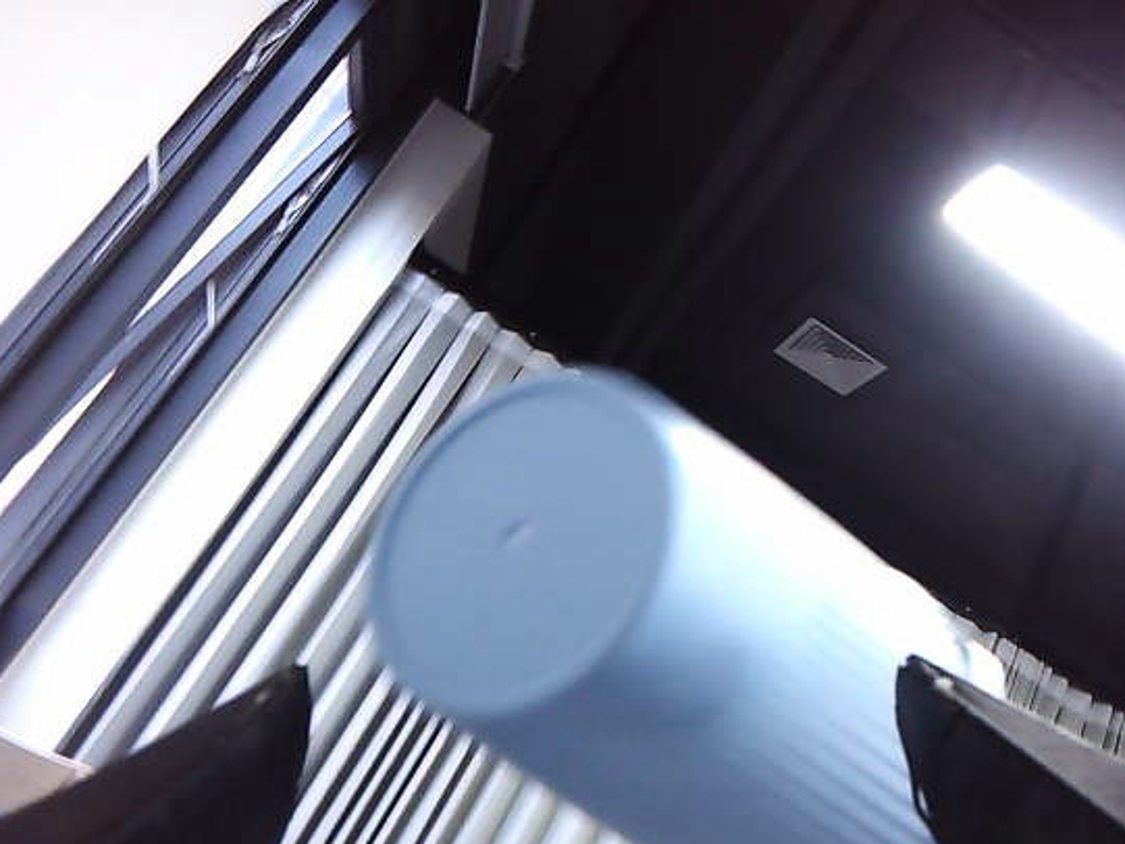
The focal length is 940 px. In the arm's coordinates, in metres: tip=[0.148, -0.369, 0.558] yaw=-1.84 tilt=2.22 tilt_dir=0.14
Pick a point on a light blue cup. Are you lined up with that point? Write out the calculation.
Light blue cup: pixel (651, 645)
Going straight down, the gripper lands at: (605, 691)
Error right in the picture ≈ 0.003 m
Error up in the picture ≈ 0.008 m
Picture right, in the arm's axes = (cos(yaw), sin(yaw)) = (cos(-1.84), sin(-1.84)) = (-0.266, -0.964)
Picture up, in the arm's axes = (-sin(yaw), cos(yaw)) = (0.964, -0.266)
Move = error right × picture right + error up × picture up = 0.003 × (-0.266, -0.964) + 0.008 × (0.964, -0.266) = (0.007, -0.005) m
Target = tip + move = (0.148, -0.369) + (0.007, -0.005) = (0.155, -0.374) m
Length of the move = √(0.007² + (-0.005)²) = 0.009 m
Lined up (within 0.02 m)? 0.009 < 0.02, so yes
